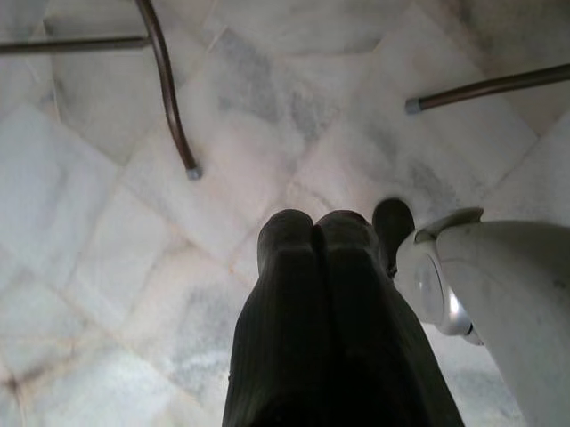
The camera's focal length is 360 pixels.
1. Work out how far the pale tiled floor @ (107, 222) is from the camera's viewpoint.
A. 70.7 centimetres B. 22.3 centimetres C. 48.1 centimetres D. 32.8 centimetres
A.
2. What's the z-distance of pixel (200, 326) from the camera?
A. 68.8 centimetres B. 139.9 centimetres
A.
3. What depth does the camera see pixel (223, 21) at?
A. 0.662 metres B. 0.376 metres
A.
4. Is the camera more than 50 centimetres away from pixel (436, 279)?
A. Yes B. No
B.
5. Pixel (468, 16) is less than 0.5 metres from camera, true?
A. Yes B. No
B.
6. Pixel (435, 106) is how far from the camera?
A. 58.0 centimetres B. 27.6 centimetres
A.
